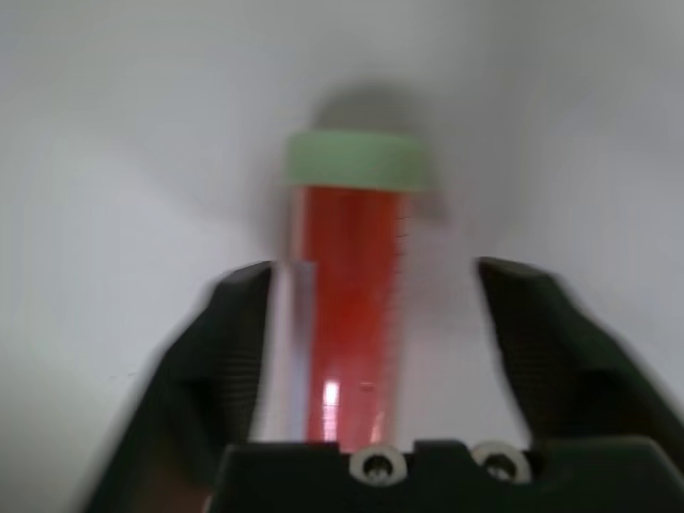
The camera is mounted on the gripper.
**Estimate, in the real 3D scene, the distance from point x=383, y=420 to point x=329, y=384. Use cm. Digits only.**
2.3

**Point x=320, y=288: less than 20 cm from camera? Return a boolean.**
true

**please estimate depth for point x=207, y=146
Use cm. Digits only.**
11.4

**What's the distance from my viewpoint to point x=329, y=384 in cm? Digits only.**
10.3

**is point x=172, y=97 closer than 7 cm to the camera
Return a boolean.**
false

**How far does point x=383, y=420 lie from the point of view of this shot in cm? Digits only.**
11.5

**how far apart point x=326, y=129 and point x=207, y=146
Use cm. Digits only.**
3.2

